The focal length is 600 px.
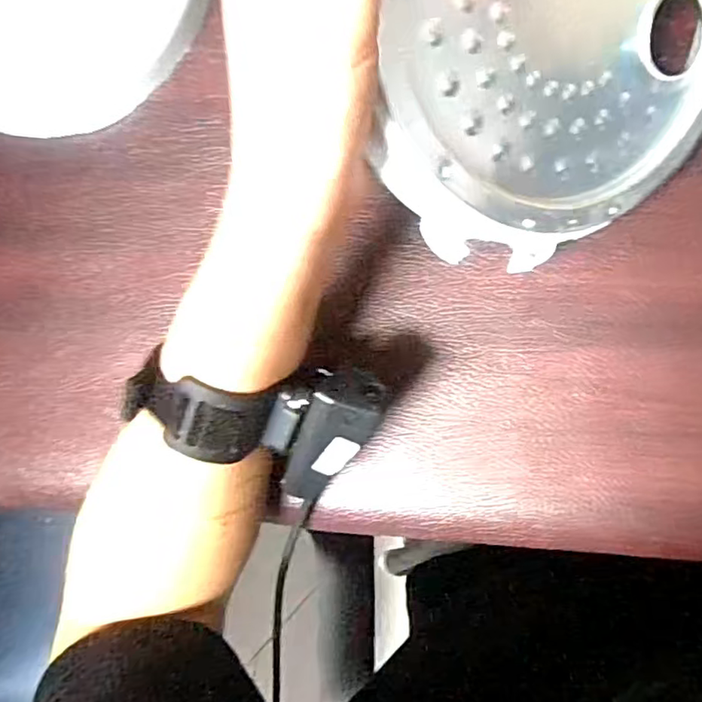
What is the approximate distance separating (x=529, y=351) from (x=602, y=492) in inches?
3.18

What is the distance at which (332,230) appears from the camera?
222 mm

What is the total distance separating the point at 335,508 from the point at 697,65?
279mm

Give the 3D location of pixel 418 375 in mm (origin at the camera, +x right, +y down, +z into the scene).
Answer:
(38, 13, 319)

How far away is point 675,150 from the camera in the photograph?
262 mm

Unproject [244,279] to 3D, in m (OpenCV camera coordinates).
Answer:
(-0.037, -0.026, 0.230)

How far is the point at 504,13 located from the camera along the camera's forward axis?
220mm

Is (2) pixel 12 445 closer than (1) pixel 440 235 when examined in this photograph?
No

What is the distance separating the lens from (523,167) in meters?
0.247

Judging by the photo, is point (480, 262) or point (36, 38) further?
point (36, 38)

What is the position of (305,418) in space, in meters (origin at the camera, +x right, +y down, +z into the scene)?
(-0.017, 0.029, 0.266)

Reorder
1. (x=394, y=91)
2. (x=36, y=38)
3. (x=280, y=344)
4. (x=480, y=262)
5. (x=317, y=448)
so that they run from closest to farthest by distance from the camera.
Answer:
1. (x=394, y=91)
2. (x=280, y=344)
3. (x=317, y=448)
4. (x=480, y=262)
5. (x=36, y=38)

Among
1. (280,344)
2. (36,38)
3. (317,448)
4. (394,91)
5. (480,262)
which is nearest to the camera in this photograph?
(394,91)

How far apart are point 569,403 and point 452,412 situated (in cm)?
6.1

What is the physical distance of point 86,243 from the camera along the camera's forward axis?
1.218ft

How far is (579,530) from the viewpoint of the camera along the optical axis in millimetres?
294

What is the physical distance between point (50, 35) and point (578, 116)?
296 mm

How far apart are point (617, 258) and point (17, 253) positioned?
1.099ft

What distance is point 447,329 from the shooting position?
0.316 m

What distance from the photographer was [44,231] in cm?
37.7

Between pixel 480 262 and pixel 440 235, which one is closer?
pixel 440 235

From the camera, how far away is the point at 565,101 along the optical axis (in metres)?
0.241

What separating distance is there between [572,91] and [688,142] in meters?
0.070
